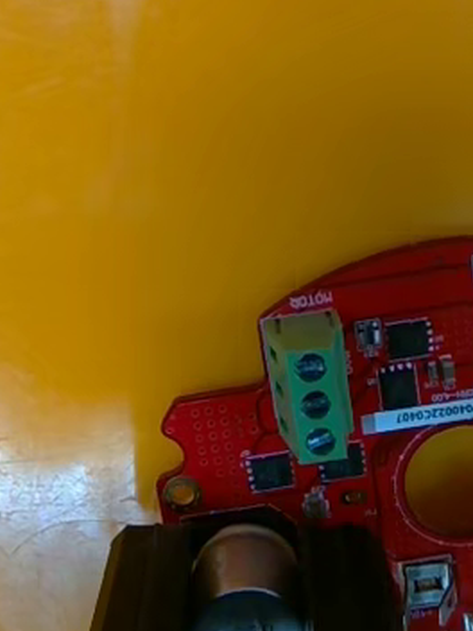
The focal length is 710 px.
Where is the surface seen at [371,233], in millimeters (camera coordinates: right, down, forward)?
(20, -12, 101)

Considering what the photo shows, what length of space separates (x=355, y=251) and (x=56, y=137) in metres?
0.045

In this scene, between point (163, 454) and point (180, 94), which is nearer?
point (180, 94)

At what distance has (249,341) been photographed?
4.22 inches

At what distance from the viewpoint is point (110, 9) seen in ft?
0.282

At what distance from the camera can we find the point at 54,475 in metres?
0.116

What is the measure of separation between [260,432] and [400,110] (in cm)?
5.2

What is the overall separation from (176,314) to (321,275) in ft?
0.072

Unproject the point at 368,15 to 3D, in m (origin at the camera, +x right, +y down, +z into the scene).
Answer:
(0.017, -0.039, 0.088)

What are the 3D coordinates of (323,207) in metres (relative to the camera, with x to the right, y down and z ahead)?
(0.012, -0.015, 0.099)

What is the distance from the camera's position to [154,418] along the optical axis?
112 mm

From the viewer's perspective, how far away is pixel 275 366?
0.103 meters

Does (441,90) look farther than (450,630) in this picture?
No

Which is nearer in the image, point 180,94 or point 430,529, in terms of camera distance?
point 180,94

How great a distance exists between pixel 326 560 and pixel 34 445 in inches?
1.85

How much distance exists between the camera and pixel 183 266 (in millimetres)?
102

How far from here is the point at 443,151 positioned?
0.096m

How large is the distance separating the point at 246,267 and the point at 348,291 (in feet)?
0.051

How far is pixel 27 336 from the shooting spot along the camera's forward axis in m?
0.105

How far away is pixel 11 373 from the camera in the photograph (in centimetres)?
10.8

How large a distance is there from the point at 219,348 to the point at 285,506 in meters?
0.027
